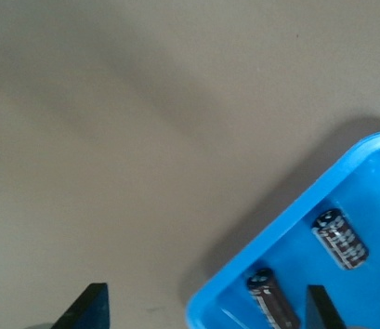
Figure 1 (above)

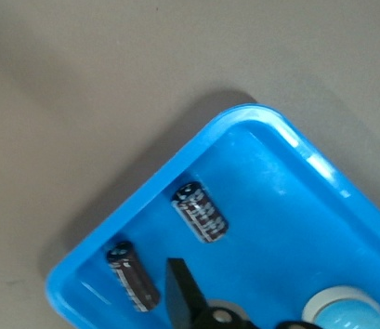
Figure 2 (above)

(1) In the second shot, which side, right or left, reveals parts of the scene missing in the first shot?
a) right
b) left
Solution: a
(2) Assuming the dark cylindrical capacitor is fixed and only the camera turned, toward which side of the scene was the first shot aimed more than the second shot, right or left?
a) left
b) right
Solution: a
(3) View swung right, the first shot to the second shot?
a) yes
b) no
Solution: a
